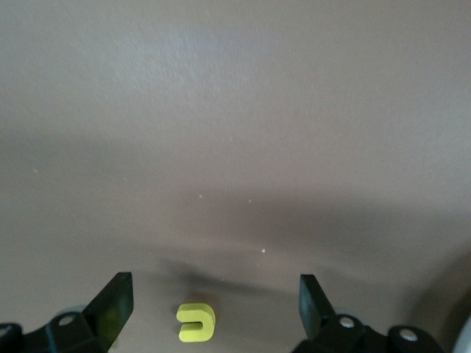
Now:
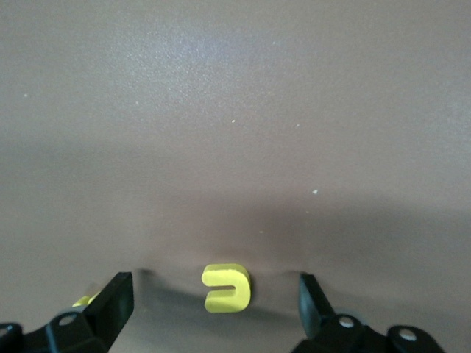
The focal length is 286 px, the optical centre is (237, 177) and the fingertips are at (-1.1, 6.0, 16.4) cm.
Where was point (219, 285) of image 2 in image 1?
[190, 321]
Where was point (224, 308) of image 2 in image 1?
[193, 338]
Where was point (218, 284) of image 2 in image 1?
[189, 321]
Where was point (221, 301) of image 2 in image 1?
[192, 333]
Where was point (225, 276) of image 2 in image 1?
[194, 314]
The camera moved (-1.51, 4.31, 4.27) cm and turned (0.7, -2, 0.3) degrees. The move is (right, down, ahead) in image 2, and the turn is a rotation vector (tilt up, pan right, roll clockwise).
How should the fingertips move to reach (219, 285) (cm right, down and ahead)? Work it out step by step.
Match in image 1: (190, 321)
Lens distortion: small
Without the rotation = (190, 321) rotated by (-0.7, 2, -0.3) degrees = (201, 325)
Parallax in y = 325 - 285 = 40 px
Pixels from centre = 325 - 177 = 148 px
Depth = (focal length * move down - pixels from centre * move ahead) / parallax = (286 * 4.31 - 148 * 4.27) / 40 = (1232.66 - 631.96) / 40 = 600.7 / 40 = 15.0 cm
Right of the camera = (x - centre x) * depth / focal length = (219 - 237) * 15.0 / 286 = -0.9 cm
Down from the camera = (y - centre y) * depth / focal length = (285 - 177) * 15.0 / 286 = 5.7 cm
From the fingertips = (right, down, depth) - fingertips = (-0.9, 5.7, 15.0) - (-1.1, 6.0, 16.4) = (0.2, -0.3, -1.4) cm
Would the fingertips close on that exact spot? yes
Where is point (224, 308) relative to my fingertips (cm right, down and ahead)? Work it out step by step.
Match in image 1: (193, 338)
Lens distortion: small
Without the rotation = (193, 338) rotated by (-0.7, 2, -0.3) degrees = (204, 342)
Parallax in y = 342 - 308 = 34 px
Pixels from centre = 342 - 177 = 165 px
Depth = (focal length * move down - pixels from centre * move ahead) / parallax = (286 * 4.31 - 165 * 4.27) / 34 = (1232.66 - 704.55) / 34 = 528.11 / 34 = 15.5 cm
Right of the camera = (x - centre x) * depth / focal length = (224 - 237) * 15.5 / 286 = -0.7 cm
Down from the camera = (y - centre y) * depth / focal length = (308 - 177) * 15.5 / 286 = 7.1 cm
From the fingertips = (right, down, depth) - fingertips = (-0.7, 7.1, 15.5) - (-1.1, 6.0, 16.4) = (0.4, 1.1, -0.9) cm
Would the fingertips close on that exact spot? maybe
